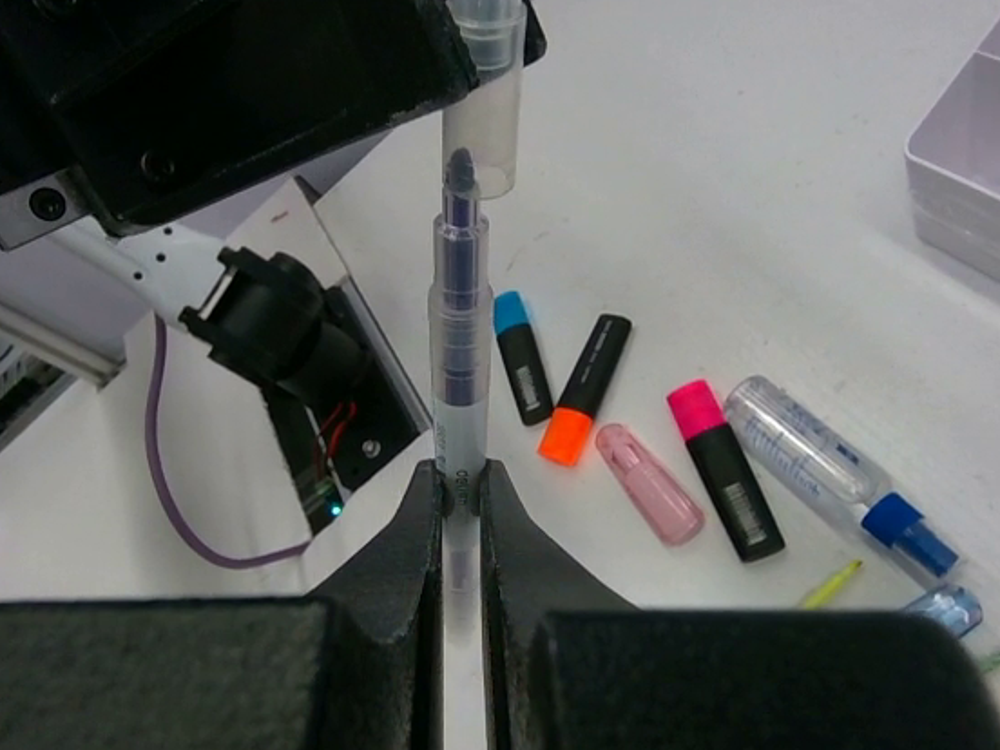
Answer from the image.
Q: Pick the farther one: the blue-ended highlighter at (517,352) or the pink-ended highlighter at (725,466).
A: the blue-ended highlighter
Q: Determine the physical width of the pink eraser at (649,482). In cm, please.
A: 2.7 centimeters
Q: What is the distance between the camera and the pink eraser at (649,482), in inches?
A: 15.9 inches
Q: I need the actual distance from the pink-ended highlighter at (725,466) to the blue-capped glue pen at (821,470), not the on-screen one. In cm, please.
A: 5.1 centimeters
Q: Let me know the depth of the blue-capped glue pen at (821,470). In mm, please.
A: 347 millimeters
